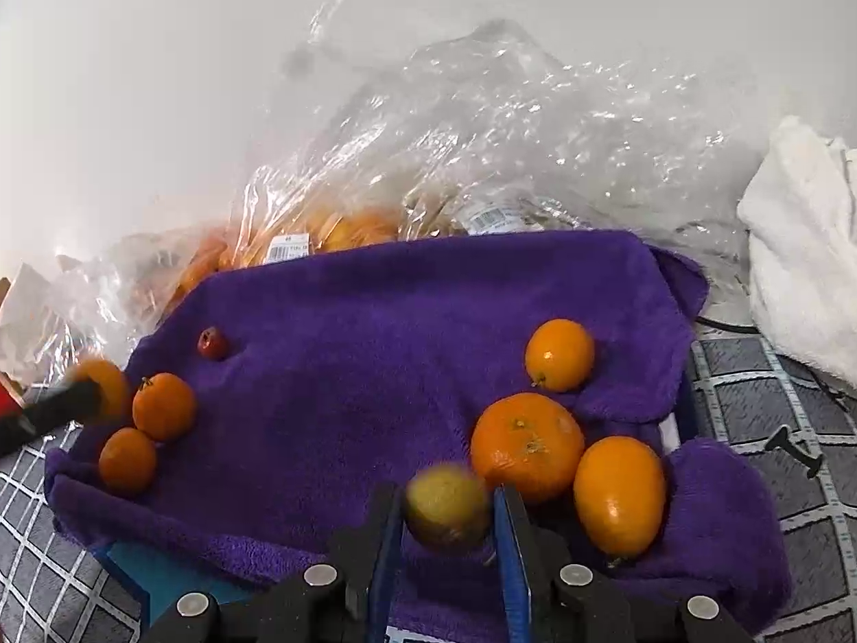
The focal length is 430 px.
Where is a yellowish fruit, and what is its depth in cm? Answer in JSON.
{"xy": [448, 513], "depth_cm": 10.5}
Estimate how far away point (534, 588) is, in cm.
7.4
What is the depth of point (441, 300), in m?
0.261
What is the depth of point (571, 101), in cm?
25.9
